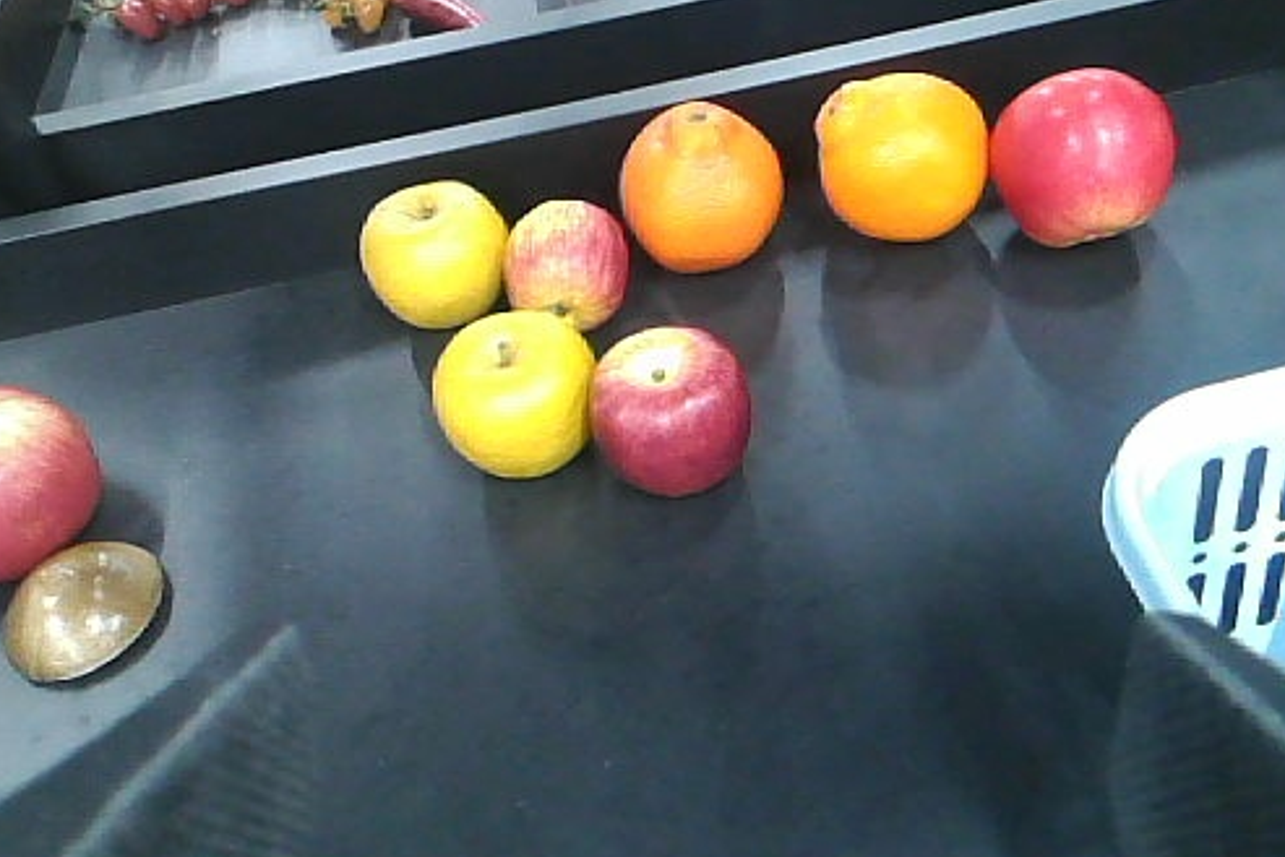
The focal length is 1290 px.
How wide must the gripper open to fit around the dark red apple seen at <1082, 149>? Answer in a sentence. The physical width of the dark red apple seen at <1082, 149> comes out to 9 cm.
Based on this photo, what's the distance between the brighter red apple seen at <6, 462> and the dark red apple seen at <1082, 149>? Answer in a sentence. The brighter red apple seen at <6, 462> and the dark red apple seen at <1082, 149> are 54 cm apart.
